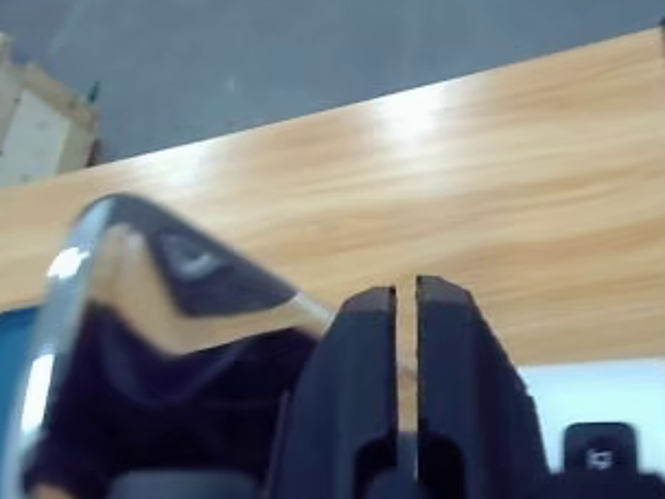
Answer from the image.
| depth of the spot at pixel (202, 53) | 82.6 inches |
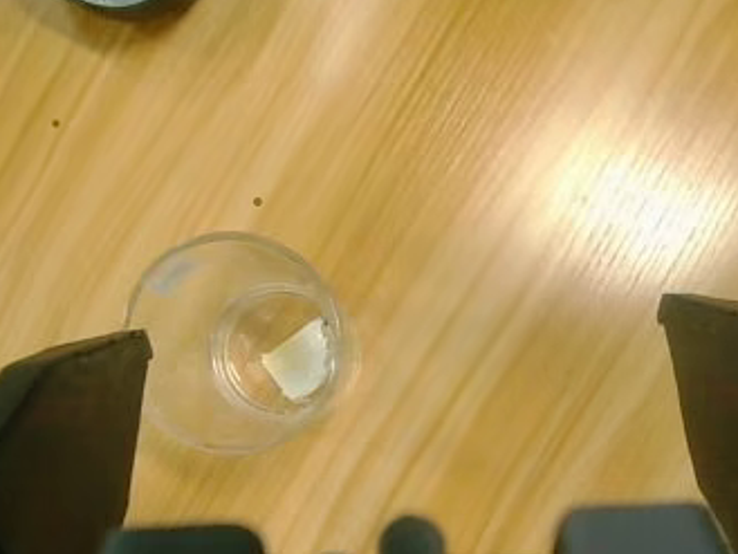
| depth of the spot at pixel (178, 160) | 12.3 inches |
